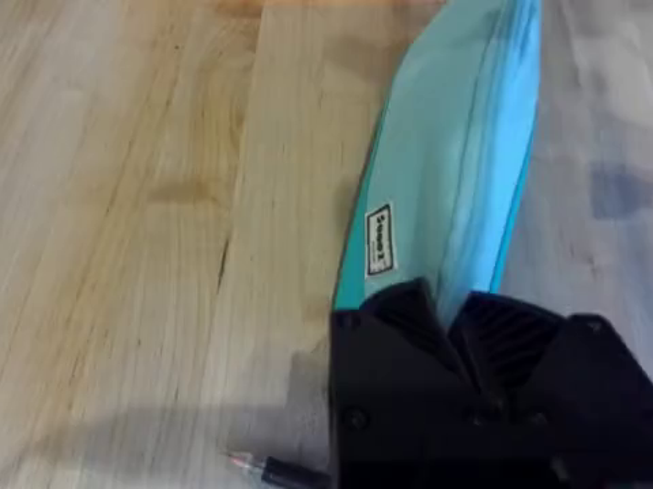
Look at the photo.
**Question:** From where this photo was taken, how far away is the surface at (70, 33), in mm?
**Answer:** around 318 mm

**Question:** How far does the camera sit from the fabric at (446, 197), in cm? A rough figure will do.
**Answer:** around 20 cm

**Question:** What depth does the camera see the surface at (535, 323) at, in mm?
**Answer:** around 143 mm

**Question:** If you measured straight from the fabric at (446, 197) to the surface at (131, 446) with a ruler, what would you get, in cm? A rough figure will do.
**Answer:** around 18 cm

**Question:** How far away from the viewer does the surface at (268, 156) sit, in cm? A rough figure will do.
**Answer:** around 29 cm

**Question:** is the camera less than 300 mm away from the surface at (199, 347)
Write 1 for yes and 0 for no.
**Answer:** 1

